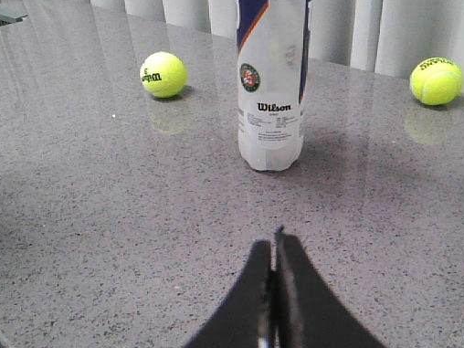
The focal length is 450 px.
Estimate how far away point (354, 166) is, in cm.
51.8
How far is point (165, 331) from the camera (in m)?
0.338
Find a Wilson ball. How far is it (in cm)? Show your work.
Location: (163, 72)
Edges: (144, 62), (183, 88)
Size in the image = √((183 - 144)² + (88 - 62)²) = 47 px
Real size ≈ 6.7 cm
Depth = focal length × real size / size in the image = 450 × 6.7 / 47 = 64.1 cm
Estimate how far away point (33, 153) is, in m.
0.561
